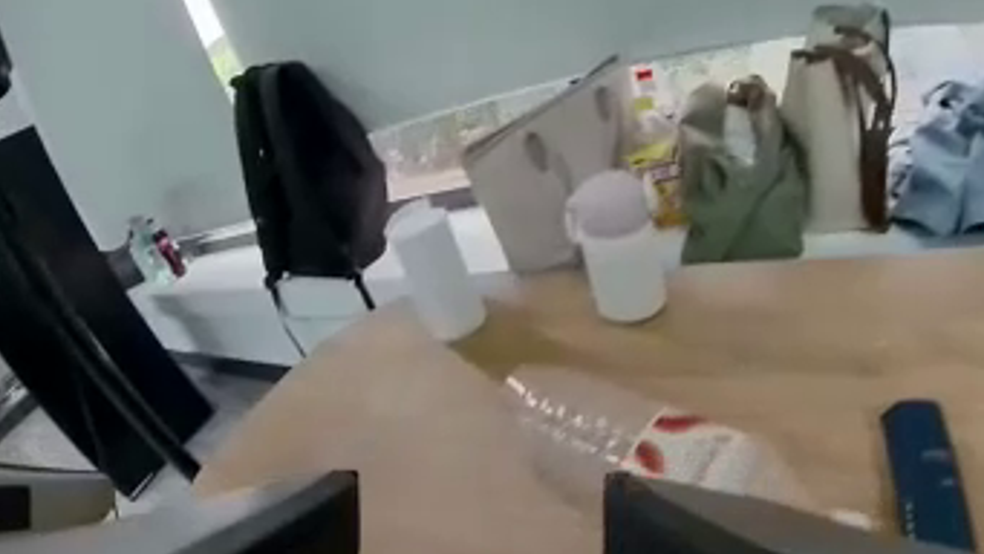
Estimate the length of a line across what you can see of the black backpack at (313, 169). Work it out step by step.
True span ≈ 42.1 cm
Endpoints: (293, 62), (333, 275)
Span in the image = √((333 - 293)² + (275 - 62)²) = 217 px
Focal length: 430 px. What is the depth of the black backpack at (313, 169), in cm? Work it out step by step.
Depth = focal length · true span / span in the image = 430 · 42.1 / 217 = 83.4 cm
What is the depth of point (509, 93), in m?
0.761
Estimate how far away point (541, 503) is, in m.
0.260
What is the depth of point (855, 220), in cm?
44.6
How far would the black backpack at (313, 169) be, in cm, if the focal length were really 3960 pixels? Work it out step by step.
Depth = focal length · true span / span in the image = 3960 · 42.1 / 217 = 768.3 cm
